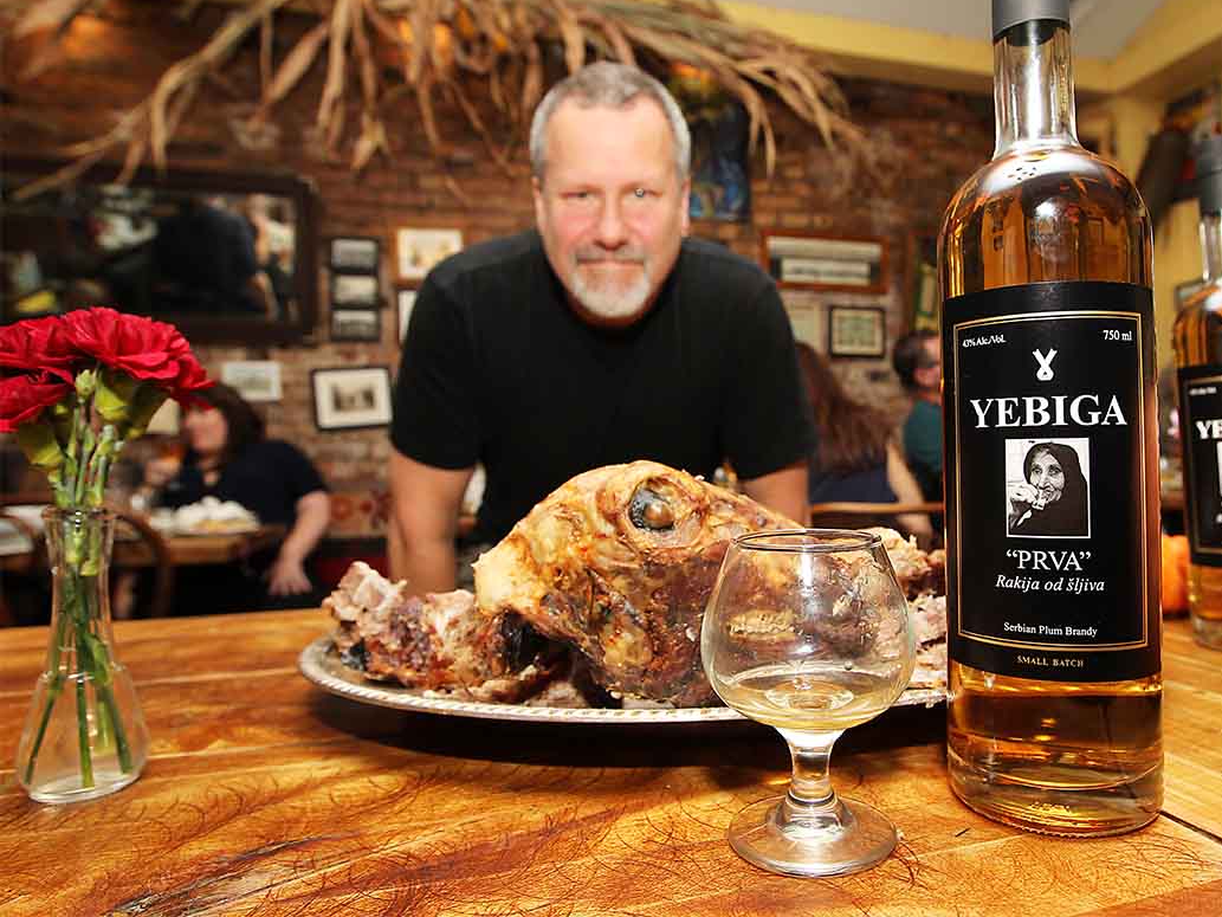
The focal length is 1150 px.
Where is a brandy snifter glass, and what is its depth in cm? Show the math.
Location: (808, 683)
Edge pixels: (805, 530), (814, 876)
Span in pixels = √((814 - 805)² + (876 - 530)²) = 346 px
Actual span ≈ 12.7 cm
Distance from the camera = focal length × actual span / span in pixels = 1150 × 12.7 / 346 = 42.2 cm
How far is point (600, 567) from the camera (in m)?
0.486
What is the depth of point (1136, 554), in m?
0.433
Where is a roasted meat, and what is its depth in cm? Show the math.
Location: (575, 596)
Edge pixels: (341, 647), (894, 533)
Span in pixels = √((894 - 341)² + (647 - 533)²) = 565 px
Actual span ≈ 24.6 cm
Distance from the camera = focal length × actual span / span in pixels = 1150 × 24.6 / 565 = 50.1 cm
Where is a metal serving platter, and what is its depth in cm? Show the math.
Location: (445, 704)
Edge pixels: (303, 670), (944, 698)
Span in pixels = √((944 - 303)² + (698 - 670)²) = 642 px
Actual span ≈ 28.9 cm
Distance from the camera = focal length × actual span / span in pixels = 1150 × 28.9 / 642 = 51.8 cm
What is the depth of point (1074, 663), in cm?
42.5
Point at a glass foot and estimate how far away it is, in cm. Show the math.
Location: (812, 838)
Edge pixels: (730, 837), (896, 839)
Span in pixels = √((896 - 730)² + (839 - 837)²) = 166 px
Actual span ≈ 6.2 cm
Distance from the camera = focal length × actual span / span in pixels = 1150 × 6.2 / 166 = 43.0 cm
